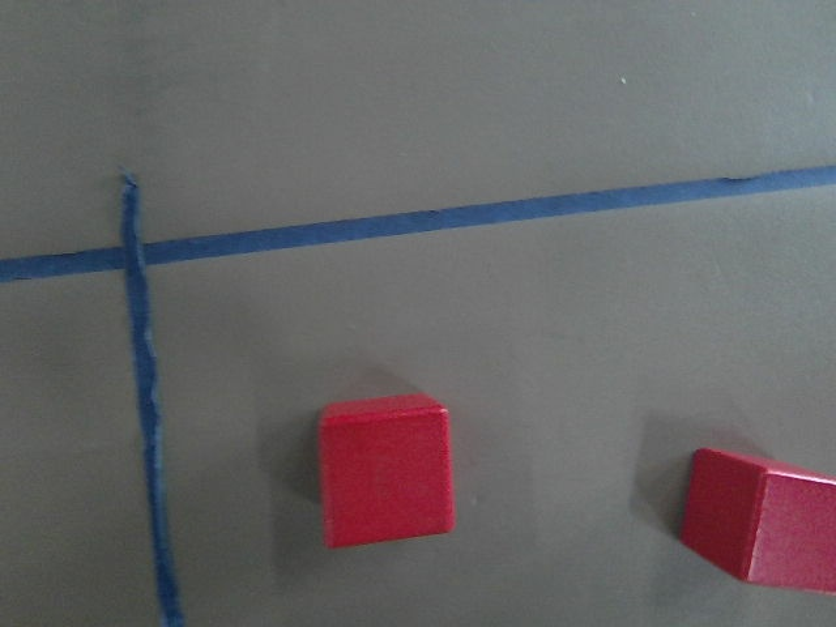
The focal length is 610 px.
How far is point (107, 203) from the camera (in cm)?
26.4
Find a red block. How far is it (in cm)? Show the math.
Location: (384, 447)
Endpoints: (320, 474), (450, 466)
Size in the image = √((450 - 320)² + (474 - 466)²) = 130 px
True size ≈ 5.0 cm
Depth = focal length × true size / size in the image = 610 × 5.0 / 130 = 23.5 cm
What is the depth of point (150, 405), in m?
0.265
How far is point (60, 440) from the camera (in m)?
0.259
